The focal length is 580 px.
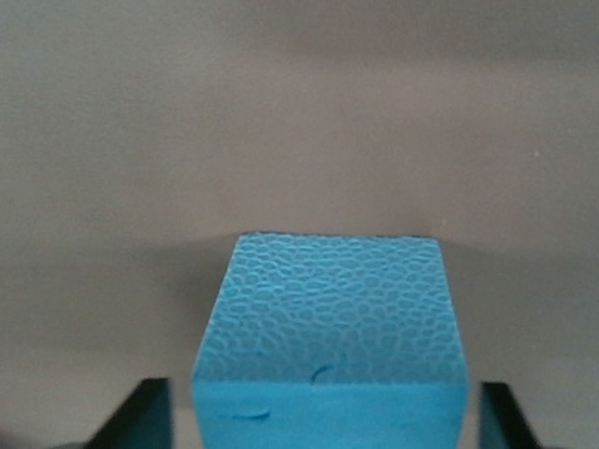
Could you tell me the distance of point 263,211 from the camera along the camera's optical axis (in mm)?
170

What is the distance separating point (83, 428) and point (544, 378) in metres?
0.167

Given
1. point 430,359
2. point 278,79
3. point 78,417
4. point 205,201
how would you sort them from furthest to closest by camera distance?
point 78,417 → point 205,201 → point 278,79 → point 430,359

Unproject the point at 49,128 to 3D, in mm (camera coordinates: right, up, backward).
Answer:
(-67, 26, -163)

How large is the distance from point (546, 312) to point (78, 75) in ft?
0.505

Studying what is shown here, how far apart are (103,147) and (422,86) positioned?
0.089 metres

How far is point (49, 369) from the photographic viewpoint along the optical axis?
0.211 metres

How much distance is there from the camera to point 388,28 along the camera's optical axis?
0.455 ft

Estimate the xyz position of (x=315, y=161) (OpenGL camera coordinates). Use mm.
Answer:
(5, 18, -160)

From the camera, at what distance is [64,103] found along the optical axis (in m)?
0.159

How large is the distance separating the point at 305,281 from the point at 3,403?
13.6 centimetres

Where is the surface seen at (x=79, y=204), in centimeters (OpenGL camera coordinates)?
(-6.3, 0.6, -17.5)

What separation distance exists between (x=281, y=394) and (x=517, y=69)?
9.7cm

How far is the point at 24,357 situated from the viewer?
0.687ft

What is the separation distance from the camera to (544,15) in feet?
0.434

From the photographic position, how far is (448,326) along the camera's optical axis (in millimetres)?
138

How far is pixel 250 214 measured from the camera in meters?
0.171

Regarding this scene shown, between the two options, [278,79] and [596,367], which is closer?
[278,79]

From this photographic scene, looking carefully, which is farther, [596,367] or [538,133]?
[596,367]

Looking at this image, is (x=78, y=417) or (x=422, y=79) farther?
(x=78, y=417)

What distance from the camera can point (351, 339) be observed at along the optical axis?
0.444ft

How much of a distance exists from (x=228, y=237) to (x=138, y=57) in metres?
0.057

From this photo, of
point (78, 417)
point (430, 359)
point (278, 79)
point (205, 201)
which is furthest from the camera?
point (78, 417)
